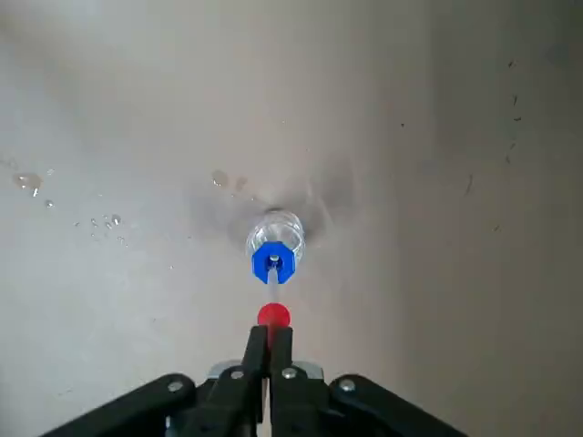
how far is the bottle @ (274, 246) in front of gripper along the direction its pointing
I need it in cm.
13.5 centimetres forward.

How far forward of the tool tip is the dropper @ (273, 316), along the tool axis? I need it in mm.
Estimated 10 millimetres.

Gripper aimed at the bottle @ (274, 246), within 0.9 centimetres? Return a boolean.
False

